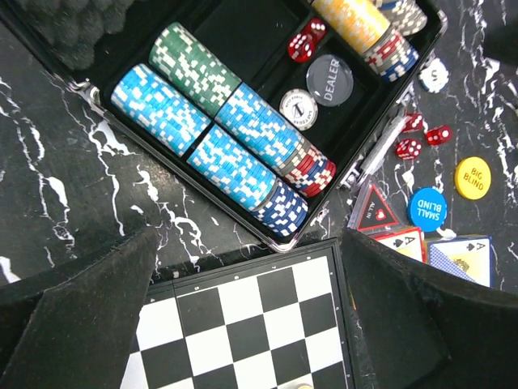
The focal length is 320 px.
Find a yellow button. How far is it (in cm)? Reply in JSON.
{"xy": [473, 173], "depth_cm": 37.2}
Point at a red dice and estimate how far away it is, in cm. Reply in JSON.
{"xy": [439, 135], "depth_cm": 34.4}
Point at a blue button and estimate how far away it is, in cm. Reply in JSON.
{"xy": [426, 207], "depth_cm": 35.4}
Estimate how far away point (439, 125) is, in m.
0.365
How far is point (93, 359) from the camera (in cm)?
9.2
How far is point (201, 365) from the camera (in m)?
0.271
